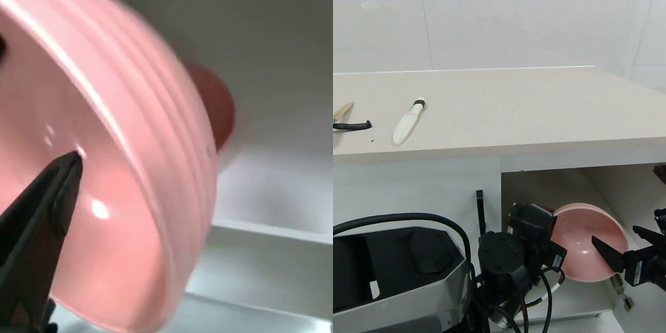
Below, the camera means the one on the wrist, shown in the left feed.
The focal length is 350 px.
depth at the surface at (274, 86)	14.1 in.
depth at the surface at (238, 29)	16.3 in.
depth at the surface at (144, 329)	5.8 in.
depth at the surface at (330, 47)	14.6 in.
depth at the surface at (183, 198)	4.4 in.
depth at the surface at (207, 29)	16.6 in.
